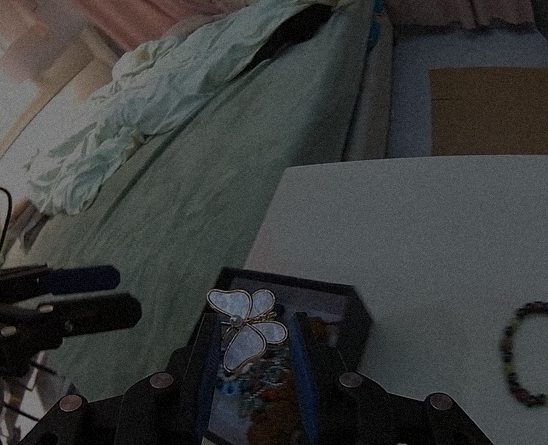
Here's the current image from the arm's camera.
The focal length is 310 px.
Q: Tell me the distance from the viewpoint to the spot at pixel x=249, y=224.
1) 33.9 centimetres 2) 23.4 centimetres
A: 1
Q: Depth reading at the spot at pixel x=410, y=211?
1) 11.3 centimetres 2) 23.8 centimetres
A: 2
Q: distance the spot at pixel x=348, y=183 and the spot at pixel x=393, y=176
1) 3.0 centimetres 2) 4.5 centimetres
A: 2
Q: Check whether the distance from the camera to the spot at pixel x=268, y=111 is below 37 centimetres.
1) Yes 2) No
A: 2
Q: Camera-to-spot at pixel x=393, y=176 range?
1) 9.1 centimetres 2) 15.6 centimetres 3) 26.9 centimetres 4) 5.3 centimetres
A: 3
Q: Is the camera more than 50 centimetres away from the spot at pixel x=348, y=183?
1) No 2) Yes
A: 1
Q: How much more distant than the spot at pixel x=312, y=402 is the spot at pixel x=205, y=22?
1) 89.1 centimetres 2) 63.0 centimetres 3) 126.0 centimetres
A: 3
